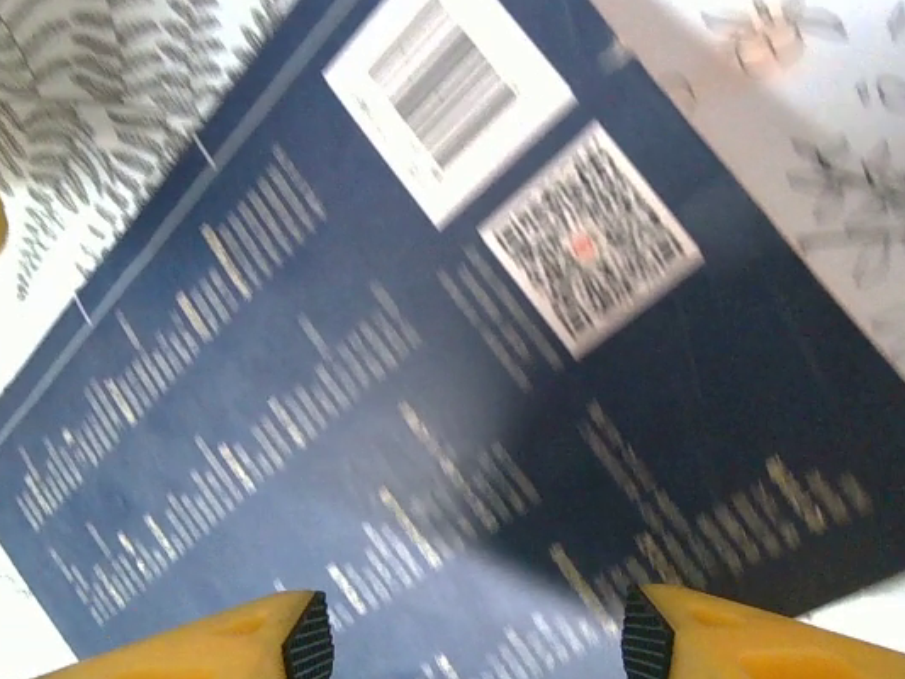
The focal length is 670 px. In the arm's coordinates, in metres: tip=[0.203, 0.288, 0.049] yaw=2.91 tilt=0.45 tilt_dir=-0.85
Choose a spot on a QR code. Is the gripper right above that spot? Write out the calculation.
QR code: pixel (586, 238)
Where the gripper would land: (525, 547)
Offset right in the image ≈ 0.010 m
Offset up in the image ≈ 0.053 m
Image right, in the arm's axes = (cos(yaw), sin(yaw)) = (cos(2.91), sin(2.91)) = (-0.973, 0.230)
Image up, in the arm's axes = (-sin(yaw), cos(yaw)) = (-0.230, -0.973)
Move = offset right × image right + offset up × image up = 0.010 × (-0.973, 0.230) + 0.053 × (-0.230, -0.973) = (-0.022, -0.049) m
New position = tip + move = (0.203, 0.288) + (-0.022, -0.049) = (0.181, 0.239) m
Distance to move = √((-0.022)² + (-0.049)²) = 0.054 m
Lined up (within 0.02 m)? 0.054 ≥ 0.02, so no
